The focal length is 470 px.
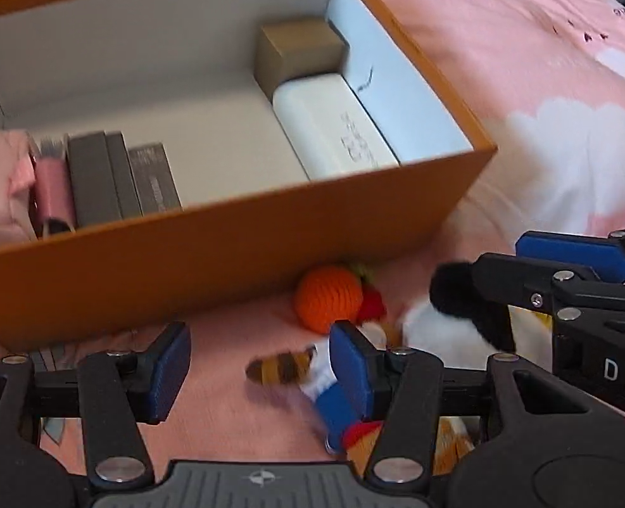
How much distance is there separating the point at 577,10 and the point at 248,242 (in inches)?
31.66

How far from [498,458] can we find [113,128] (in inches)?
13.99

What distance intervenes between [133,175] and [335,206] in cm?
11.8

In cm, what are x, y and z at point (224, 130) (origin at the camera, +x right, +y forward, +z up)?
(-6.8, 35.9, 9.7)

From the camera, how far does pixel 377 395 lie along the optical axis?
4.06 inches

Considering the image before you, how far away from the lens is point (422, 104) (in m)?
0.302

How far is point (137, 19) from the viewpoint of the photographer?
31.0cm

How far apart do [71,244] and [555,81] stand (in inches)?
13.32

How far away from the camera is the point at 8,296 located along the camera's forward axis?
0.188 m

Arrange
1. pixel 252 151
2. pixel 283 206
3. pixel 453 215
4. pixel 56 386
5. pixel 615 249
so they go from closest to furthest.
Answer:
pixel 56 386, pixel 615 249, pixel 283 206, pixel 453 215, pixel 252 151

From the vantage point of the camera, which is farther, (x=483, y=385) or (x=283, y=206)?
(x=283, y=206)

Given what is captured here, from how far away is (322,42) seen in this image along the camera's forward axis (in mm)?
354

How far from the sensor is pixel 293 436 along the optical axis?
243 mm

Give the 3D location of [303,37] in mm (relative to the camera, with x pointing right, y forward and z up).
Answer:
(-5, 352, 173)

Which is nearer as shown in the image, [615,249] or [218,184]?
[615,249]

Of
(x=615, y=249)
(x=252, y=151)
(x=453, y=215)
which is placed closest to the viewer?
(x=615, y=249)

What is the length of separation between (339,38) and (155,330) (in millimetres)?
266

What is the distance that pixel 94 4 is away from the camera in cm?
28.0

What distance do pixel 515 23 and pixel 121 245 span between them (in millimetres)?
366

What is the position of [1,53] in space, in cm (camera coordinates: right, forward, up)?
(-23.0, 27.4, 14.8)

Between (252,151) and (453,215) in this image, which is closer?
(453,215)

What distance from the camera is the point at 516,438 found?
0.068 meters

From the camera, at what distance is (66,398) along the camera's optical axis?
86 mm
